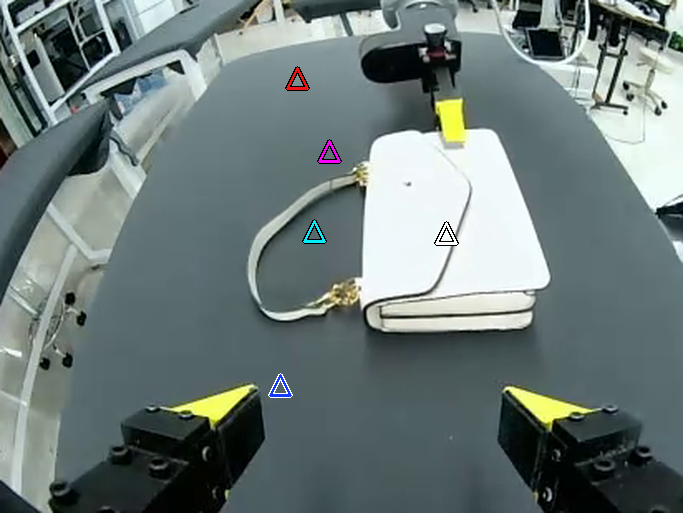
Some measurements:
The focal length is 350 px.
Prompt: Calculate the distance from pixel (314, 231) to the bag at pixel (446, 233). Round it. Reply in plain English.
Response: They're about 0.15 m apart.

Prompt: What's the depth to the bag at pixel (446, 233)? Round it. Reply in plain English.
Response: Close to 0.25 m.

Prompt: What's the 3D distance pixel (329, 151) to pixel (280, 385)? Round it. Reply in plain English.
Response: ~0.30 m

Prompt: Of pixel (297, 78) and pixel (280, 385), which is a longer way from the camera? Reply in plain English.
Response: Pixel (297, 78).

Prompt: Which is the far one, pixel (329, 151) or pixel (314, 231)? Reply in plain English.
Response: Pixel (329, 151), it's more distant.

